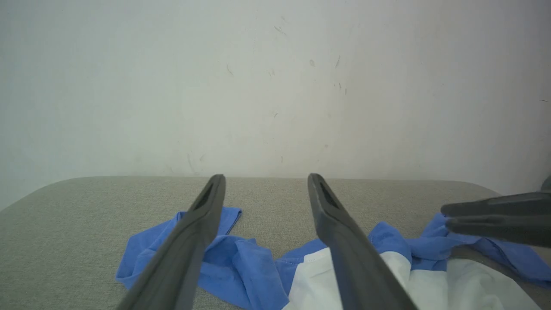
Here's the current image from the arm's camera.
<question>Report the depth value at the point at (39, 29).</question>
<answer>44.8 cm</answer>
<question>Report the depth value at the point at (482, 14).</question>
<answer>50.2 cm</answer>
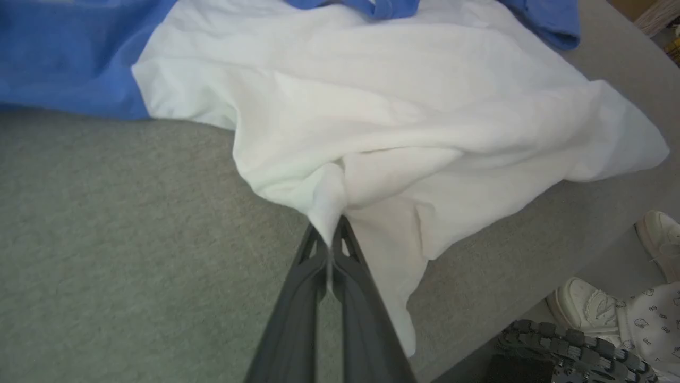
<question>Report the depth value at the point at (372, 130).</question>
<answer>16.0 cm</answer>
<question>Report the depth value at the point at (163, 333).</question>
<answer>13.4 cm</answer>
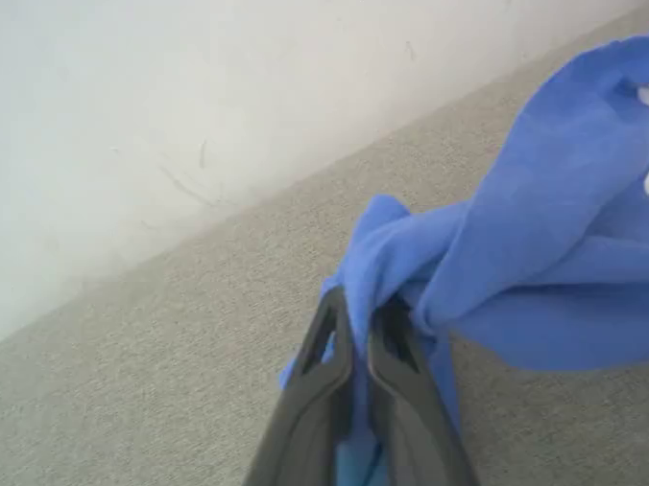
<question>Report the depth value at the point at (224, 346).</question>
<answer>28.4 cm</answer>
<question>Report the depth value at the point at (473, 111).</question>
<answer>34.9 cm</answer>
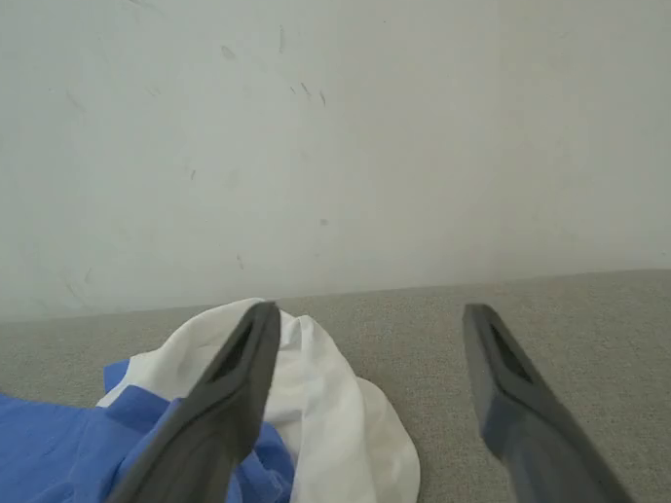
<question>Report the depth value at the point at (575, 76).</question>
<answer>50.4 cm</answer>
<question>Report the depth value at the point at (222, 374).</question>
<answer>8.9 cm</answer>
